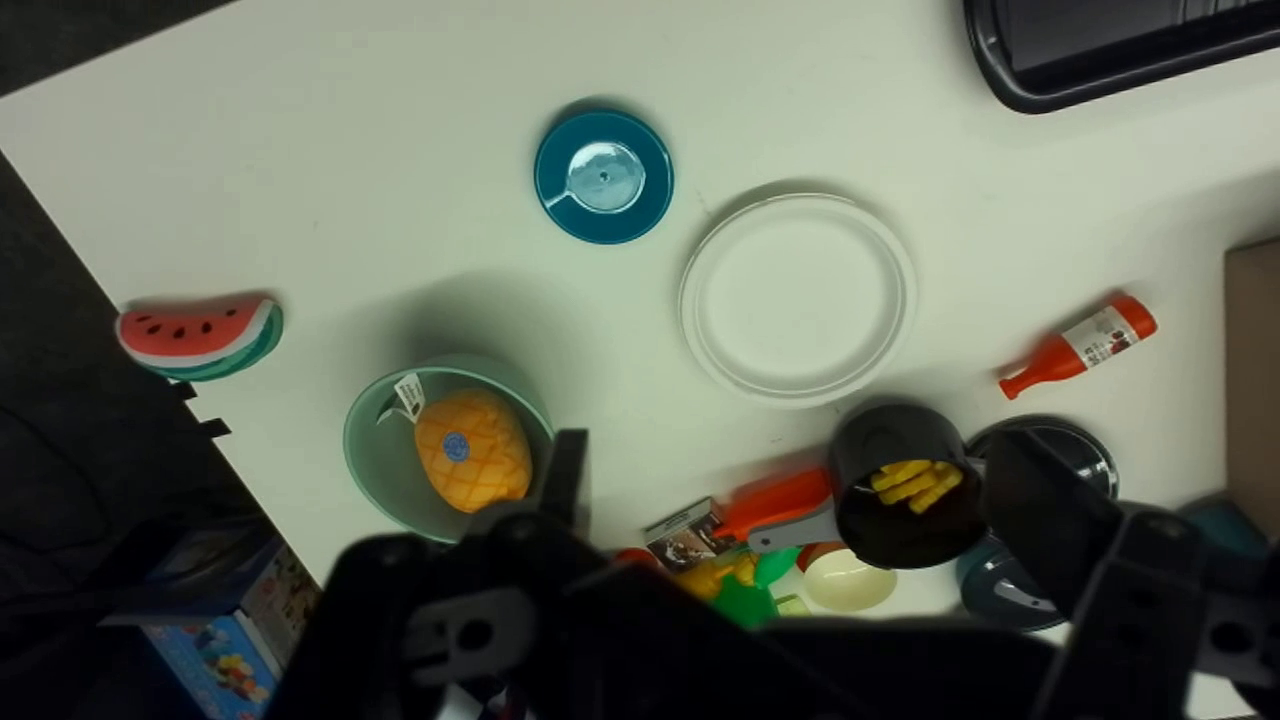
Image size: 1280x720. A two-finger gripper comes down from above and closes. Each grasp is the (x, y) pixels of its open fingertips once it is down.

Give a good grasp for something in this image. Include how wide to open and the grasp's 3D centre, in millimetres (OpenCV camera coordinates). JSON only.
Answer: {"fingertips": [[189, 291], [235, 386]], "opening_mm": 87, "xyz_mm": [-346, -17, 591]}

